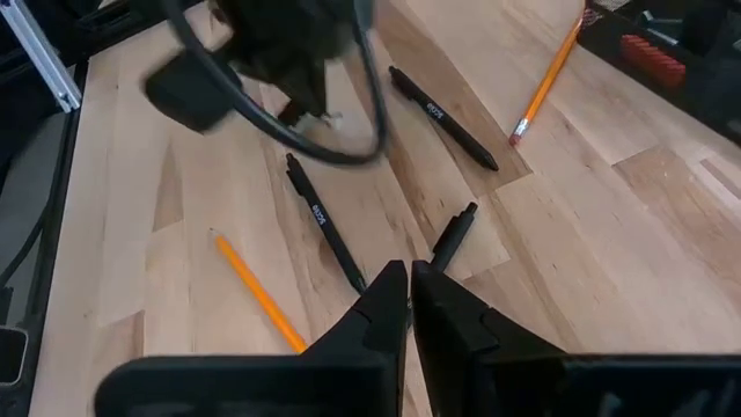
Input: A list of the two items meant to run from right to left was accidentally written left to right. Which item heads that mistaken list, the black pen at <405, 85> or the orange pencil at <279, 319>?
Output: the orange pencil
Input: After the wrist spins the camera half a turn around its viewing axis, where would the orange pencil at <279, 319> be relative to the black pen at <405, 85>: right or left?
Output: right
